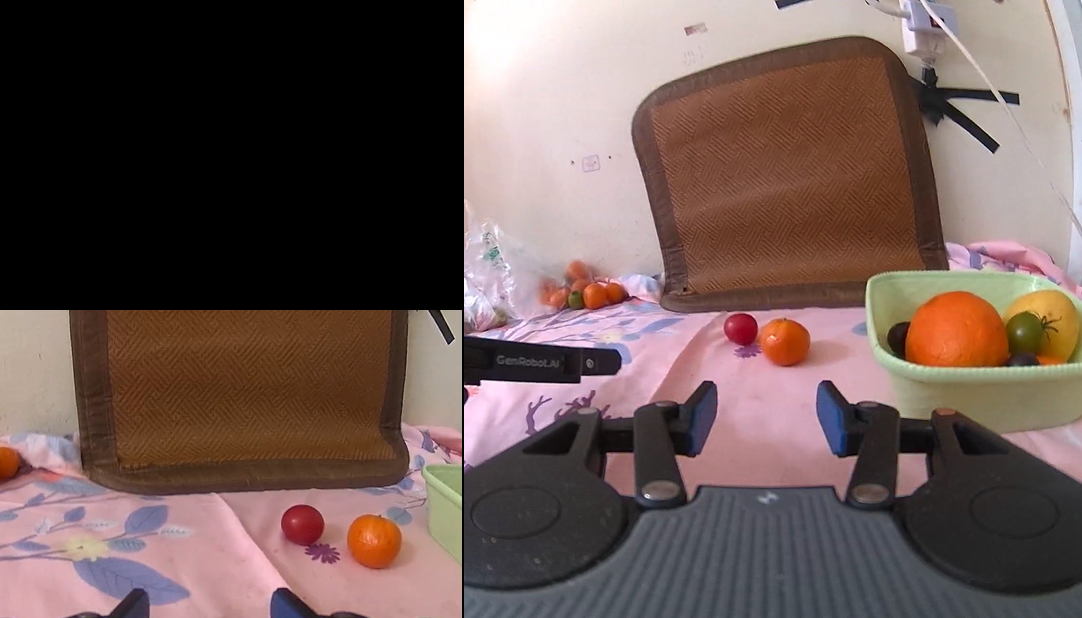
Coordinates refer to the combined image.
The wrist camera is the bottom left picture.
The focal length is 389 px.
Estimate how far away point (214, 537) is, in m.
0.263
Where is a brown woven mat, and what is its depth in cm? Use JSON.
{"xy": [237, 336], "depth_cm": 36.0}
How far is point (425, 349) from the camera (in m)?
0.441
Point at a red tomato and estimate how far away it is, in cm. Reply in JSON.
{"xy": [303, 524], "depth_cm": 25.6}
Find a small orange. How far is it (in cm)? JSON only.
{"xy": [374, 541], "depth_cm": 23.7}
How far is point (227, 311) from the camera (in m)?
0.348
